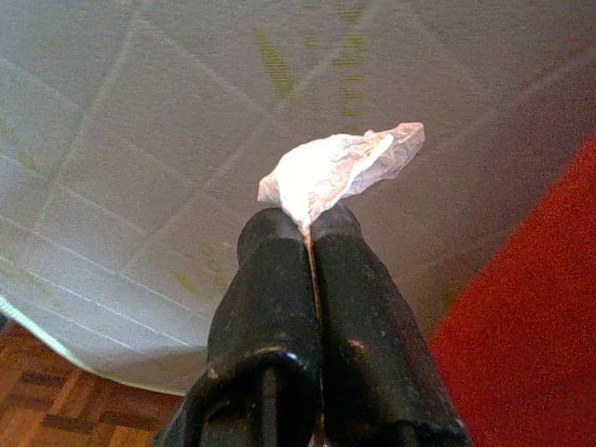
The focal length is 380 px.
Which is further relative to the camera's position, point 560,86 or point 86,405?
point 86,405

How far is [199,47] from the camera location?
0.218m

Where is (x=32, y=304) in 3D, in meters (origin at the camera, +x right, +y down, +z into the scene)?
(-0.394, 0.125, 0.555)

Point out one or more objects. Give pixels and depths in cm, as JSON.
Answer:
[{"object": "crumpled white tissue", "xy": [339, 168], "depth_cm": 9.7}]

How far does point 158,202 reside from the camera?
0.327 meters

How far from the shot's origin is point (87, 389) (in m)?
0.816

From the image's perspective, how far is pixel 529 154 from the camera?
227 millimetres

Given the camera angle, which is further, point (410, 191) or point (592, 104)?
point (410, 191)

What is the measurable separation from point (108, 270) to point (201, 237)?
160 millimetres

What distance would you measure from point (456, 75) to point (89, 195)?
310mm

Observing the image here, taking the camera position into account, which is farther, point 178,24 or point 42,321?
point 42,321

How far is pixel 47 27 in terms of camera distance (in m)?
0.226

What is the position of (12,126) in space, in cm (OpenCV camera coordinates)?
(-22.3, -7.3, 29.3)

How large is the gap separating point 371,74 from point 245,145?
0.099 metres

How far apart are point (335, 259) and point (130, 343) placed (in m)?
0.617

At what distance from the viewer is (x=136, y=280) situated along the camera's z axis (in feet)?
1.430

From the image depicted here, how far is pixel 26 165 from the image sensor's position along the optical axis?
32.4cm

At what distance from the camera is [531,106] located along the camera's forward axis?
0.207 meters
